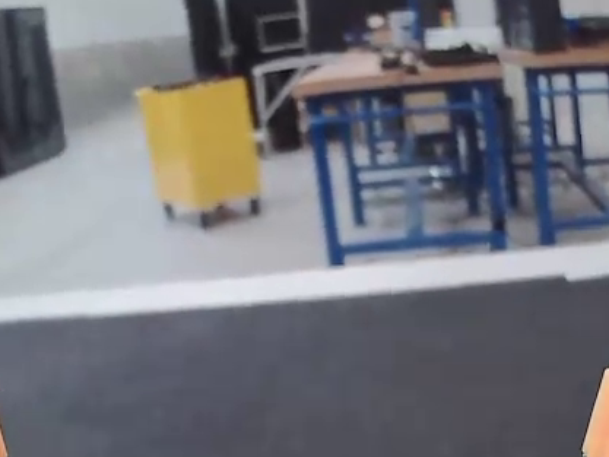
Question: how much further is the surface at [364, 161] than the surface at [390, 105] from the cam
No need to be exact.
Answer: 6 ft.

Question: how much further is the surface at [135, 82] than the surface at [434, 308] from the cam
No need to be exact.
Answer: 23 ft.

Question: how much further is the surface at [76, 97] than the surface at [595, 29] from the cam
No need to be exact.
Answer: 15 ft.

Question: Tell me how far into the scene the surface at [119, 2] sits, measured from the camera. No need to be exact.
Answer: 26 ft.

